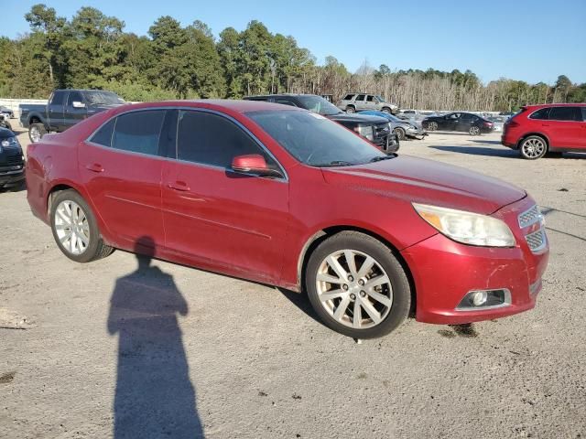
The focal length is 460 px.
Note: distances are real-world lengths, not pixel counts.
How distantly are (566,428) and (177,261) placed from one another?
9.71ft

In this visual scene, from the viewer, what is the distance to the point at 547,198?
826cm

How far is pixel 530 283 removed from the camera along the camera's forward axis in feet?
9.93

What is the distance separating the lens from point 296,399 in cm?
256

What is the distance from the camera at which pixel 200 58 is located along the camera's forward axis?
74.9 metres

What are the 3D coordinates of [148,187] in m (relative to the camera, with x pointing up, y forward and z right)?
(0.28, 3.94, -1.23)

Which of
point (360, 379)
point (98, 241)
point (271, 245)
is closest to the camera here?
point (360, 379)

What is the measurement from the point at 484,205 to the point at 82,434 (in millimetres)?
2651

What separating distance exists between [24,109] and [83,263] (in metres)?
16.4

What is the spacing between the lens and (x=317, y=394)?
260 cm

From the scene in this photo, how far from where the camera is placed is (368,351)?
306 centimetres

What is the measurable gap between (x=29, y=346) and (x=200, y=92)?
255 feet

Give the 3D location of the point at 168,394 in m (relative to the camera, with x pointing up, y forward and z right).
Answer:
(-0.98, 2.58, -0.69)

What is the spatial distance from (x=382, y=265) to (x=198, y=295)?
1.67 metres

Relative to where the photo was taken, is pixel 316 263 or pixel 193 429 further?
pixel 316 263

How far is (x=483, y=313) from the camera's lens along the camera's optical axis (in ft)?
9.66

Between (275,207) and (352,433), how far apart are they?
161 centimetres

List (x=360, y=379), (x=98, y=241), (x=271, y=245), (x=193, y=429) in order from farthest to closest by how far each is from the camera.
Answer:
1. (x=98, y=241)
2. (x=271, y=245)
3. (x=360, y=379)
4. (x=193, y=429)

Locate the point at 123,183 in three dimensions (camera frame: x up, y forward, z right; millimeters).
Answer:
(321, 4102, -1507)

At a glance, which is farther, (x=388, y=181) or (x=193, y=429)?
(x=388, y=181)

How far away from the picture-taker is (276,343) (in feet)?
10.3

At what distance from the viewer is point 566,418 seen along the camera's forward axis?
2398 millimetres

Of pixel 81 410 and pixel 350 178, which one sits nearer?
pixel 81 410
